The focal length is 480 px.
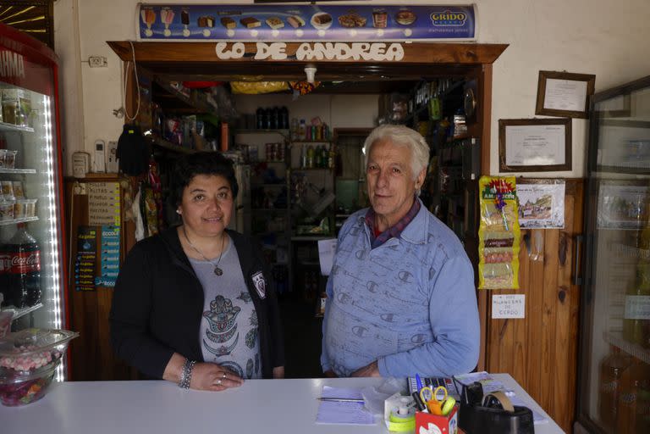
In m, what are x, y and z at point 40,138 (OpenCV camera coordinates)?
(-1.58, -0.43, 2.64)

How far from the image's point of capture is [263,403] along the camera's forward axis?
1532mm

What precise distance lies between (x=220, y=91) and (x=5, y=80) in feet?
12.9

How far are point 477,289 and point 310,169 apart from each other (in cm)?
477

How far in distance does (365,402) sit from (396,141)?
3.20 feet

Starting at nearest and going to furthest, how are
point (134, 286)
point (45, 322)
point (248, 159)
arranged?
point (134, 286)
point (45, 322)
point (248, 159)

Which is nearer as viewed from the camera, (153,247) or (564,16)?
(153,247)

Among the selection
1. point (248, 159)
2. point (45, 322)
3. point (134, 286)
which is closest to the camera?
point (134, 286)

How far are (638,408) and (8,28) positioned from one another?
3803 millimetres

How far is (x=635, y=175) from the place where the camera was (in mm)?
2590

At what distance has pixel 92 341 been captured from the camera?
2900mm

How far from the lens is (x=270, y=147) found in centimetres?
729

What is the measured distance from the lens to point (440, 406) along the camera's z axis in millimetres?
1262

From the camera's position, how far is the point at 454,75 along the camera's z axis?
124 inches

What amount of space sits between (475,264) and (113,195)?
2249 mm

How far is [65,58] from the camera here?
9.22ft

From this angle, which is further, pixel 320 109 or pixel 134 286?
pixel 320 109

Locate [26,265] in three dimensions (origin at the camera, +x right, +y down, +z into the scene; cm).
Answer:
(-161, 26, 257)

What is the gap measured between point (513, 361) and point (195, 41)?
274 centimetres

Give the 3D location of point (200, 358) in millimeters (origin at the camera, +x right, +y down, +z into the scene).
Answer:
(-483, 546, 1843)

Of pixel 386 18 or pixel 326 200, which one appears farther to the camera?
pixel 326 200

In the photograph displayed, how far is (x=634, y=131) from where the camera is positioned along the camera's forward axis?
2.66 metres

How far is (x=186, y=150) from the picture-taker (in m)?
4.61
